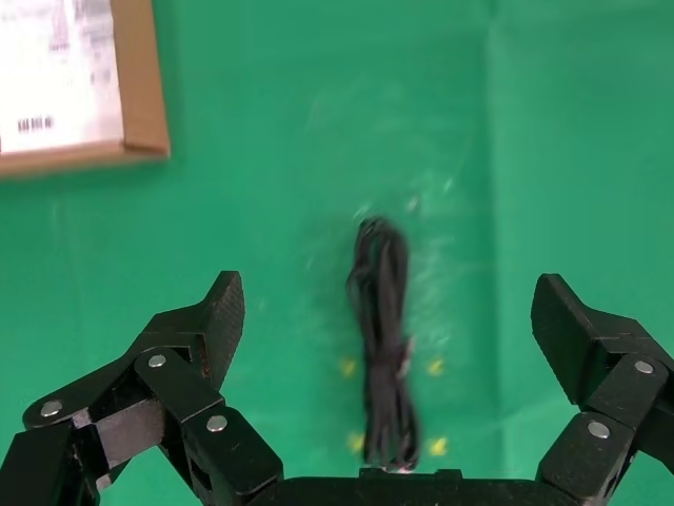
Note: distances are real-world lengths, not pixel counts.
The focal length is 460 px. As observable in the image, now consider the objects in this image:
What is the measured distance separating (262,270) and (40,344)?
0.206 meters

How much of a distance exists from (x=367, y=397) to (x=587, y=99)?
247mm

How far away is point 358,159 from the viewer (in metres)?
0.312

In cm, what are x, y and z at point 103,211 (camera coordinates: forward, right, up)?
(36.0, -17.8, 3.2)

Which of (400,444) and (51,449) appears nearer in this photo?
(51,449)

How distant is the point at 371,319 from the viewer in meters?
0.318

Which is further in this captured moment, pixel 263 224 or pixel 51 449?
pixel 263 224

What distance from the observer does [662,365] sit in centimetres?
10.0

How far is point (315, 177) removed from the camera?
0.320 m

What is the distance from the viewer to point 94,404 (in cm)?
9.7

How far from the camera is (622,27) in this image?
10.62 inches

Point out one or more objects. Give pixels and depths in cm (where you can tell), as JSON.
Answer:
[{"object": "data cable", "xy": [381, 348]}, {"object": "green cloth", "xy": [590, 157], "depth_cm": 28.1}]

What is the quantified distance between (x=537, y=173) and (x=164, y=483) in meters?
0.369

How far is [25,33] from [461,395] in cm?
41.3

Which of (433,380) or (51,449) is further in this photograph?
(433,380)

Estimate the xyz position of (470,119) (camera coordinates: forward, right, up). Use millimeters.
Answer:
(294, 87, 87)

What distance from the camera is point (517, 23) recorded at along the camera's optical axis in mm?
282

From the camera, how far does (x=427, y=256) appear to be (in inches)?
12.14
